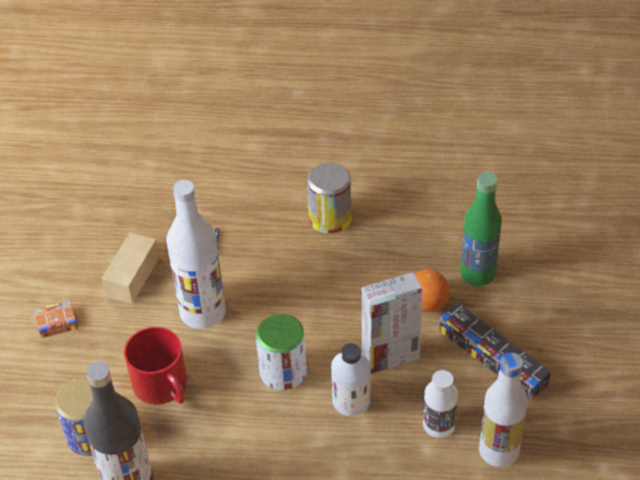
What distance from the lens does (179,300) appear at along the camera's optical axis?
2.120 meters

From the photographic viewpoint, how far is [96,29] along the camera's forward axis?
264.5cm

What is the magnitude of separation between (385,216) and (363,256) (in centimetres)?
9.9

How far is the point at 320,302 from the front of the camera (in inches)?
85.76

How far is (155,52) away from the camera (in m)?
2.595

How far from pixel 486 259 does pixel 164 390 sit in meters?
0.562

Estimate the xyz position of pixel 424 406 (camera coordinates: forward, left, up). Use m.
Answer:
(2.040, -0.163, -0.260)

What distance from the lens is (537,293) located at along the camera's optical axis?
7.146ft

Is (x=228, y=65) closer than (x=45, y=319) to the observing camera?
No

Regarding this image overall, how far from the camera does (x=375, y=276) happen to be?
2.211 meters

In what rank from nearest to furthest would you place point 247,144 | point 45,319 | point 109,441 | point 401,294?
point 109,441 < point 401,294 < point 45,319 < point 247,144

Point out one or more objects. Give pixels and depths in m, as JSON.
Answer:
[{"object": "box", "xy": [130, 268], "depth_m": 2.175}]

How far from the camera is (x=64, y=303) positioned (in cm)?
216.2

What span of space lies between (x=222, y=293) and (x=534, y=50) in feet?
2.820

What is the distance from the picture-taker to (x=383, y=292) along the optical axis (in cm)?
196.1

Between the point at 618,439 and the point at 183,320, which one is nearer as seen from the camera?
the point at 618,439

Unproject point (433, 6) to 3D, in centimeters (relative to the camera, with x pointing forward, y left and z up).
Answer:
(266.3, -23.1, 47.5)

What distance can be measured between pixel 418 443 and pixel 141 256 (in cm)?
56.5
